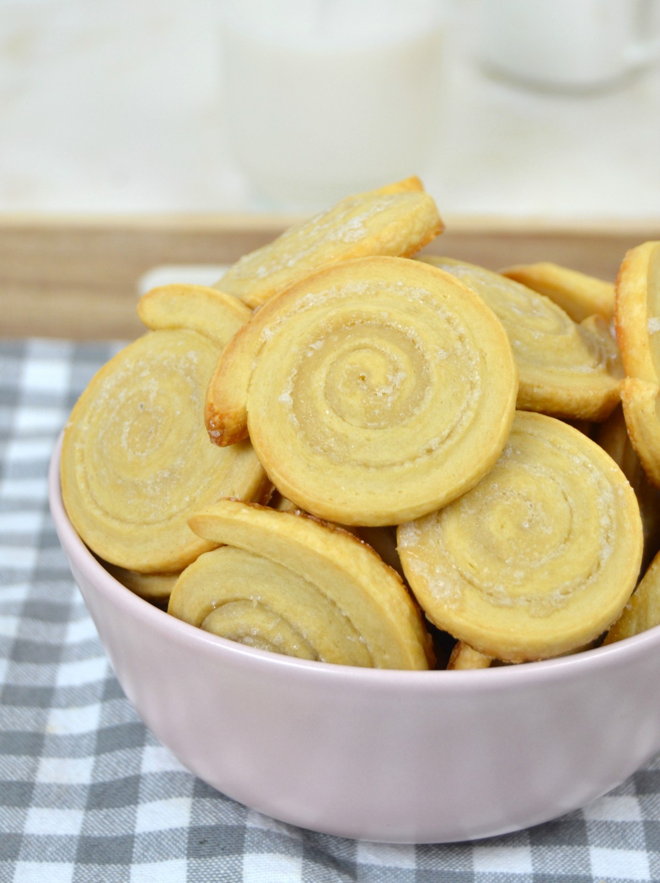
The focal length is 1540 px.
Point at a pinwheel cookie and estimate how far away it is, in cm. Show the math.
Position in the image: (368, 389)
Opposite edges: (207, 403), (516, 379)
Size in pixels = √((516 − 207)² + (403 − 379)²) = 310 px
Actual size ≈ 7.0 cm
Depth = focal length × actual size ÷ size in pixels = 1540 × 7.0 ÷ 310 = 34.8 cm
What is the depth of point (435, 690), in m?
0.323
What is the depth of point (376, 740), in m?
0.335
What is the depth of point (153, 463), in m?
0.374
